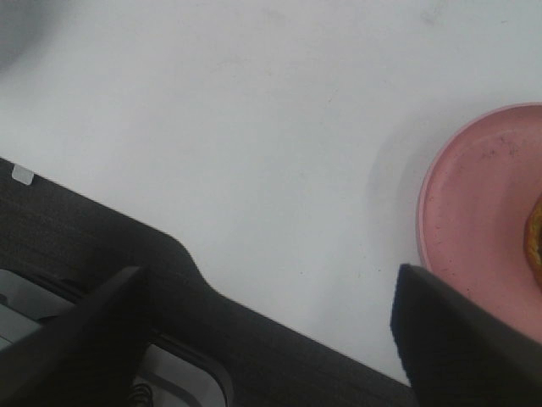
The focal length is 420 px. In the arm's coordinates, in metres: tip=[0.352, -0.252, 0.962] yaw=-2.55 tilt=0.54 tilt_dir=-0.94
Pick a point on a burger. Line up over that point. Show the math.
Burger: pixel (535, 241)
Spot straight below the gripper: (269, 274)
Offset right in the image ≈ 0.190 m
Offset up in the image ≈ 0.026 m
Image right, in the arm's axes = (cos(yaw), sin(yaw)) = (cos(-2.55), sin(-2.55)) = (-0.830, -0.558)
Image up, in the arm's axes = (-sin(yaw), cos(yaw)) = (0.558, -0.830)
Move = offset right × image right + offset up × image up = 0.190 × (-0.830, -0.558) + 0.026 × (0.558, -0.830) = (-0.143, -0.128) m
Goal = tip + move = (0.352, -0.252) + (-0.143, -0.128) = (0.209, -0.380) m
Distance to move = √((-0.143)² + (-0.128)²) = 0.192 m
Lined up to begin with (within 0.02 m)? 0.192 ≥ 0.02, so no
